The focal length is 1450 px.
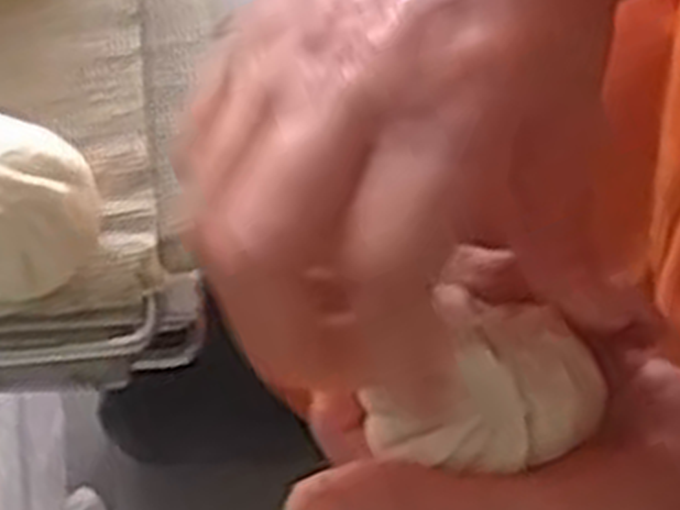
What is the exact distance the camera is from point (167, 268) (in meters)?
0.452

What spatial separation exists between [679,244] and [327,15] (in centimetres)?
21.3

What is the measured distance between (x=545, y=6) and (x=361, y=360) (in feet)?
0.275

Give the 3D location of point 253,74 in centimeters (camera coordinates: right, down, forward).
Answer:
(-1.9, -3.9, 31.3)

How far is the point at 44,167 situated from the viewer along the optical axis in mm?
422

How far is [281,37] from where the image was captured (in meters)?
0.313

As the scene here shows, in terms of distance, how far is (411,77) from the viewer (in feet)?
0.961

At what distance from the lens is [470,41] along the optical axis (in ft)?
0.965

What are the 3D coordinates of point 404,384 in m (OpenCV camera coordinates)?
(0.014, 0.029, 0.321)

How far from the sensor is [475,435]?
0.328m

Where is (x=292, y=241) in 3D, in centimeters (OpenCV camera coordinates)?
(-0.9, -0.3, 28.4)

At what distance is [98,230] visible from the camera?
0.452 metres

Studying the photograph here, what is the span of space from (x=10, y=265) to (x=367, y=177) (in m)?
0.192

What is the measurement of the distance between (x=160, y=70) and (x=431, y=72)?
0.669 ft

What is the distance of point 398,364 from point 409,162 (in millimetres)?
51

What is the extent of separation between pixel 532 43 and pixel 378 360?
7.5cm

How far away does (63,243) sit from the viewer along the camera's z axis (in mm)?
450

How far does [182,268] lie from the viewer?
1.499 feet
